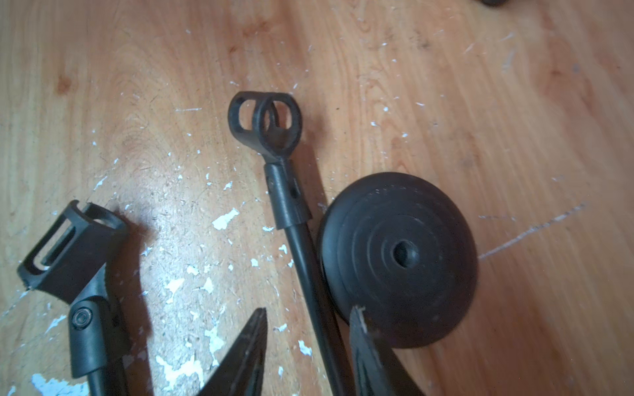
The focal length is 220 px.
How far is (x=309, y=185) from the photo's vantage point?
180mm

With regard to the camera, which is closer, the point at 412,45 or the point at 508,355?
the point at 508,355

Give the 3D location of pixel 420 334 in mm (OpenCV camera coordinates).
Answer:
(73, 87, 146)

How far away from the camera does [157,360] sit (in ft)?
0.488

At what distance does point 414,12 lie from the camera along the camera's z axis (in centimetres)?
22.0

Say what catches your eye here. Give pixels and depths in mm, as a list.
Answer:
- clip [276,154]: 147 mm
- black rod [301,261]: 148 mm

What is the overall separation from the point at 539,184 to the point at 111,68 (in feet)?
1.244

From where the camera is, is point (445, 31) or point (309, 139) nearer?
point (309, 139)

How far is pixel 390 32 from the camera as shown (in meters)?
0.214

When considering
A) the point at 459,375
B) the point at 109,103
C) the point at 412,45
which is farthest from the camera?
the point at 412,45

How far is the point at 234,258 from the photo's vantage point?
0.164 metres

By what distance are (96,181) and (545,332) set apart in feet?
1.168

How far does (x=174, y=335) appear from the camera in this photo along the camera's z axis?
152 mm

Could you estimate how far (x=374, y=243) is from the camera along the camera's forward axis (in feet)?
0.515

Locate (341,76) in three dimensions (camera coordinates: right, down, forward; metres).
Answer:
(0.028, -0.099, 0.201)

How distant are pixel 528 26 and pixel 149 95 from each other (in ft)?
1.209

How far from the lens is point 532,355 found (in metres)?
0.161

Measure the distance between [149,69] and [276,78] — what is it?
0.111m
